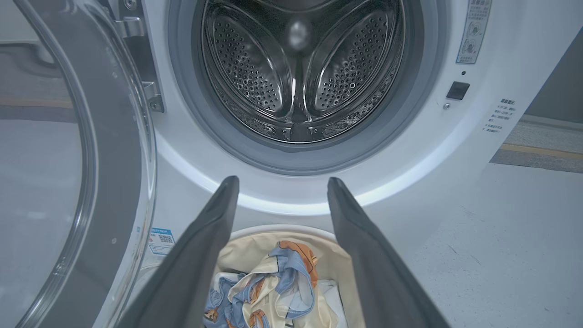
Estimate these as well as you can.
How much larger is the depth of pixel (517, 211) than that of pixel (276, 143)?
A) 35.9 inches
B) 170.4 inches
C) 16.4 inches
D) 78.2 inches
C
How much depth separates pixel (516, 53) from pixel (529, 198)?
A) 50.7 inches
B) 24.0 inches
B
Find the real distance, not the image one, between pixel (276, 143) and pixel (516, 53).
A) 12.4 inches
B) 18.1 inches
A
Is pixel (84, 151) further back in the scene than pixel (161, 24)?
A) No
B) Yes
A
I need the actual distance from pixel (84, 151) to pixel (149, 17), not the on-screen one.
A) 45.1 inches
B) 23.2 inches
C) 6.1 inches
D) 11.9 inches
C
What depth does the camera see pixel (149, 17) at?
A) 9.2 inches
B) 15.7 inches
A
